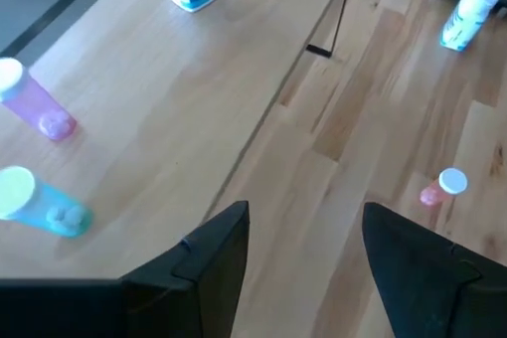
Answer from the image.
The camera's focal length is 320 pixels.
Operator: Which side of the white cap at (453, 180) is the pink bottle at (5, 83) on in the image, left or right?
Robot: left
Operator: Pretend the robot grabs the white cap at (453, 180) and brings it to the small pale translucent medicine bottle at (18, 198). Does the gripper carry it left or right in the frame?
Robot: left
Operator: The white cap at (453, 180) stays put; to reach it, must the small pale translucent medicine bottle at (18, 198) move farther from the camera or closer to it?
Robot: farther
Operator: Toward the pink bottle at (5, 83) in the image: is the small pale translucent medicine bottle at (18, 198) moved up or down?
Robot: up
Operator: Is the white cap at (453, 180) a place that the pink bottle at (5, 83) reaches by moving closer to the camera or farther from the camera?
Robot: farther
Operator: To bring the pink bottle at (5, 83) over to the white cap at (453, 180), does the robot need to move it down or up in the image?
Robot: down
